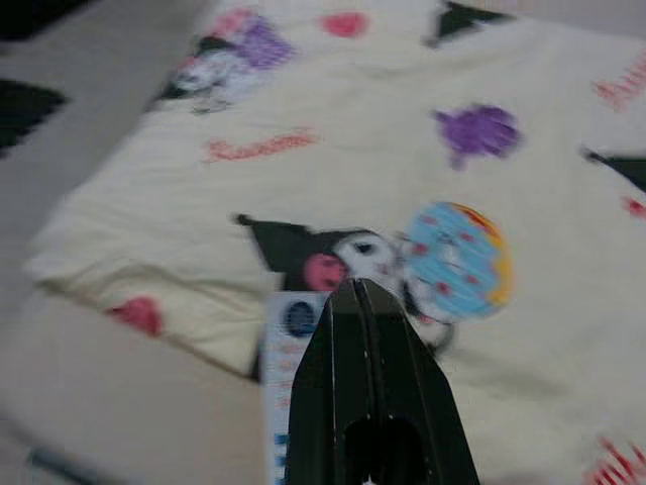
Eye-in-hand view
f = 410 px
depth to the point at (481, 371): 384 millimetres
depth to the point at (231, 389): 410 millimetres
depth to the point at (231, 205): 476 millimetres
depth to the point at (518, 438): 355 millimetres
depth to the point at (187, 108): 594 millimetres
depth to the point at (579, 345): 388 millimetres
